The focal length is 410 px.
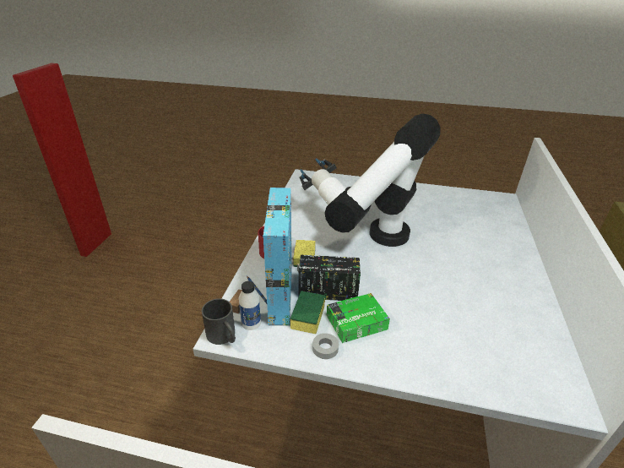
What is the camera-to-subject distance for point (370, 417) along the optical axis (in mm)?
1644

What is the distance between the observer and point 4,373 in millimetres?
1767

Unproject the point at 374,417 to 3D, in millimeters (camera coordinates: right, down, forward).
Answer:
(249, 730, 1645)

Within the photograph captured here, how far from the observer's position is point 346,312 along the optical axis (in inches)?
40.71

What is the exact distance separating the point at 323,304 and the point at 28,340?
5.354 ft

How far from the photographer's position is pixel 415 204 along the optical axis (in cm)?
155.6

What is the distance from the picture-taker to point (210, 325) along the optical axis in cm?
95.8

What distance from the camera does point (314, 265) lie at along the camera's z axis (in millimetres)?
1092

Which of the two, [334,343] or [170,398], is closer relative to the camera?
[334,343]

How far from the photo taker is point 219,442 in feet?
5.08

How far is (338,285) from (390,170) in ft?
1.15

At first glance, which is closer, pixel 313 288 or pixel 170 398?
pixel 313 288

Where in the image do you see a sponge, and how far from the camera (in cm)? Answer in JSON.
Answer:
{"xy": [303, 250], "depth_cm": 125.2}

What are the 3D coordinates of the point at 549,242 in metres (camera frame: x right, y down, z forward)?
(0.714, 0.027, 1.255)

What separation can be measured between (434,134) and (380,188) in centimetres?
20.5

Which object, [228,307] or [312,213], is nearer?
[228,307]

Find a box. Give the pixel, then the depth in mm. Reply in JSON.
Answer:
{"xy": [278, 256], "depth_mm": 920}

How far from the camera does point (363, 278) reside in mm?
1206

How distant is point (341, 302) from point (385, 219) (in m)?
0.37
